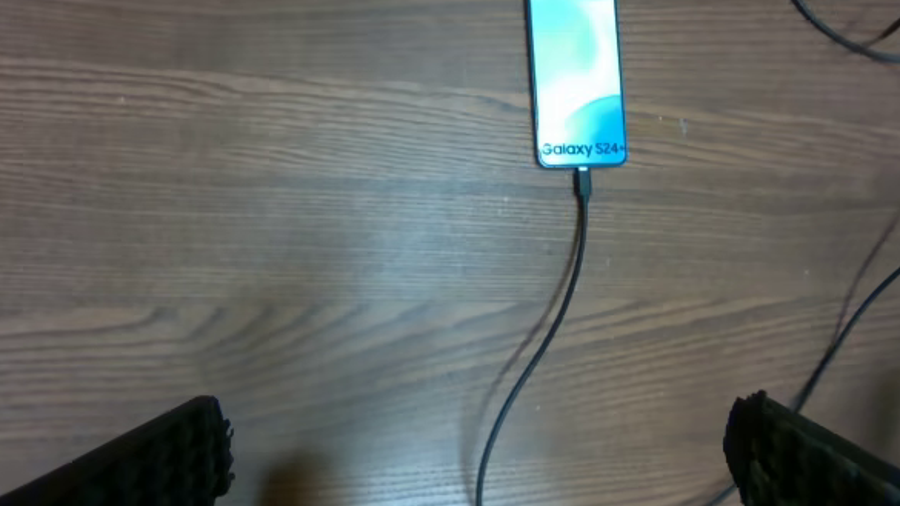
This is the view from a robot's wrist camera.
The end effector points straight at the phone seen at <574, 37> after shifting 85 mm right and 48 mm up.
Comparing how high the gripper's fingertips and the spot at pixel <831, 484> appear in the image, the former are higher.
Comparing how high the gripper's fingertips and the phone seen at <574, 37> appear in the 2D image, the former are lower.
